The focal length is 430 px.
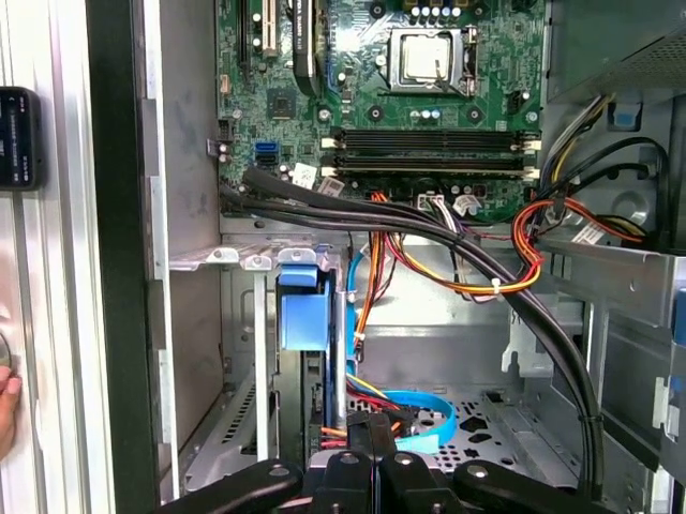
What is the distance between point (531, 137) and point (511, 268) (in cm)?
10.2

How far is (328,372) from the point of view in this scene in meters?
0.206

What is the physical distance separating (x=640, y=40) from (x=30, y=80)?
42.4 cm

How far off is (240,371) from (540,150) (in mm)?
301

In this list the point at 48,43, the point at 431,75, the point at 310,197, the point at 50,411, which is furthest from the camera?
the point at 50,411

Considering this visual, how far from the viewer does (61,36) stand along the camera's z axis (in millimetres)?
333

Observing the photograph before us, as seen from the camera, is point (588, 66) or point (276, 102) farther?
point (276, 102)

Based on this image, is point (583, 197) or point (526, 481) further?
point (583, 197)

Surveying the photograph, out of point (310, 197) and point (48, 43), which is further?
point (48, 43)

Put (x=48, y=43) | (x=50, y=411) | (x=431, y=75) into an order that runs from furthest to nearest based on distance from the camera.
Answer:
(x=50, y=411) > (x=48, y=43) > (x=431, y=75)

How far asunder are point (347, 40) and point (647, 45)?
19.0 centimetres

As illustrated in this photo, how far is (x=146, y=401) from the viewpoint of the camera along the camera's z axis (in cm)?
18.3

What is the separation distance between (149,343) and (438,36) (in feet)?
0.929

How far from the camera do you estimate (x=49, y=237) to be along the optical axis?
13.85 inches

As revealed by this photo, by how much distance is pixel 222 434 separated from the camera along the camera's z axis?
26.1 cm

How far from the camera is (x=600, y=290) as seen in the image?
0.793 feet

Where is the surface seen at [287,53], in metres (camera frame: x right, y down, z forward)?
(-0.041, -0.156, 0.314)

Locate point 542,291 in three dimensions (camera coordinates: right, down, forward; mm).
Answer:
(141, 21, 298)

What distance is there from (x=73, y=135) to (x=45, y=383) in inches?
8.49

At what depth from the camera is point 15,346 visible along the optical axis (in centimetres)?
36.4

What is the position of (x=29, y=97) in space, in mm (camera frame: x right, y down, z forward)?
(-244, -128, 325)

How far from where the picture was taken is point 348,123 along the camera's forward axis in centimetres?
32.1

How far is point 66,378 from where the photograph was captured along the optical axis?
36.6 centimetres
